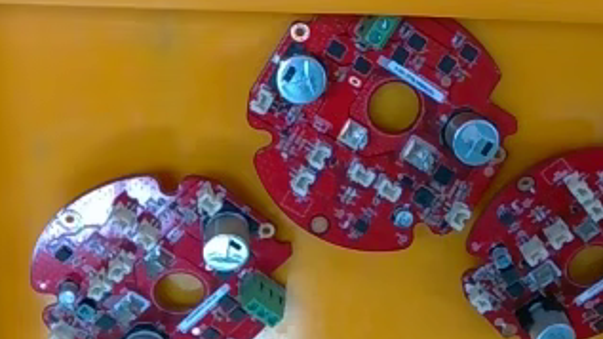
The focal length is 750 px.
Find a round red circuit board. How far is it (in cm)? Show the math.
Pixel: (328, 164)
Opposite edges: (271, 133), (512, 133)
Size in pixels = 512 − 271 = 241 px
Real size ≈ 8.7 cm
Distance from the camera = focal length × real size / size in pixels = 750 × 8.7 / 241 = 27.1 cm
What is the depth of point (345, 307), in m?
0.30
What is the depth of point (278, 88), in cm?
24.4
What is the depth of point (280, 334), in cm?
30.1
